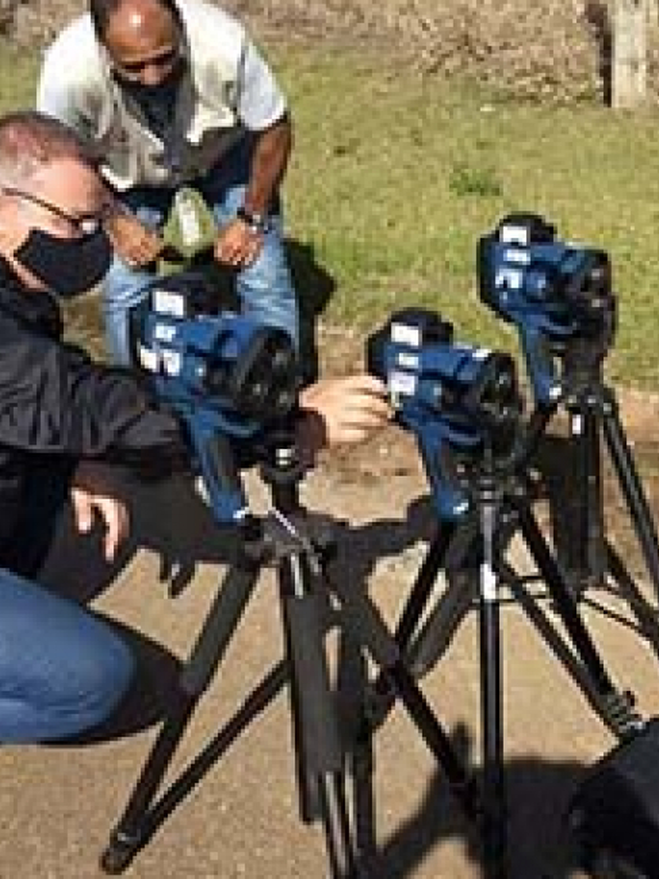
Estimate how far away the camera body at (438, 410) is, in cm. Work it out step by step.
Edge pixels: (382, 324), (470, 508)
Actual size ≈ 34.9 cm
Size in pixels = √((470 − 382)² + (508 − 324)²) = 204 px
Focal length ≈ 1820 px
Distance from the camera = focal length × actual size ÷ size in pixels = 1820 × 34.9 ÷ 204 = 311.4 cm
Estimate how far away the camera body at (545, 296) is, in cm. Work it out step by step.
Edge pixels: (540, 215), (542, 404)
Actual size ≈ 37.6 cm
Size in pixels = √((542 − 540)² + (404 − 215)²) = 189 px
Distance from the camera = focal length × actual size ÷ size in pixels = 1820 × 37.6 ÷ 189 = 362.1 cm
